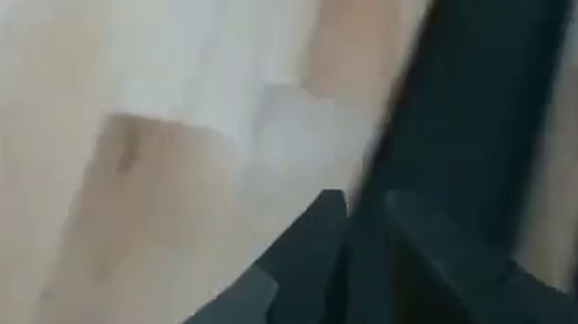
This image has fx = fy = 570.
Find the real distance, not the image one, between the spot at <571, 177> and the spot at <170, 128>.
=> 0.134 m
Could you estimate how far the spot at <235, 147> is from the camera?
=> 0.180 m
If you stretched a string from the spot at <132, 100> straight to the spot at <18, 172>, how long would it be?
=> 0.039 m
Of the spot at <132, 100> and the spot at <503, 11>, which has the smaller depth?
=> the spot at <132, 100>
How far is the spot at <18, 172> from me, looking through this camera?
=> 0.169 m
please estimate depth for the spot at <170, 128>
=> 0.180 m
Is the spot at <177, 193> less than 0.3 m from the camera?
=> yes
